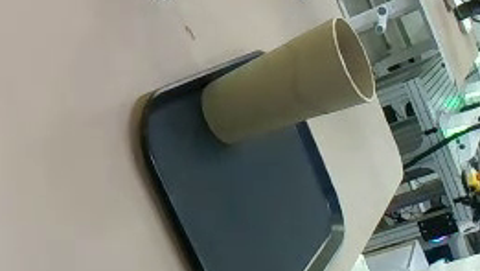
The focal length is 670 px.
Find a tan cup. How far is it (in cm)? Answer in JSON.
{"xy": [315, 74], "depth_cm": 59.4}
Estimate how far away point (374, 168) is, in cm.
109.8
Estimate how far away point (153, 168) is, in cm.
54.8
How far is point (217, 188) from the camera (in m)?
0.644
